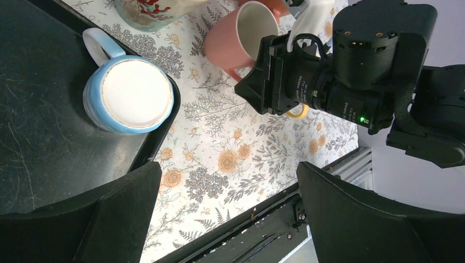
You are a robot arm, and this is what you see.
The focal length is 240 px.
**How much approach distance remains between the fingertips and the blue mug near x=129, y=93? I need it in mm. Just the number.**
102

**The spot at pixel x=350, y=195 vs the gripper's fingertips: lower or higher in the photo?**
lower

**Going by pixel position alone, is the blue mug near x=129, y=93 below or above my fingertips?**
above

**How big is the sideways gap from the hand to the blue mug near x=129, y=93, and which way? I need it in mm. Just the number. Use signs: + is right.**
-103

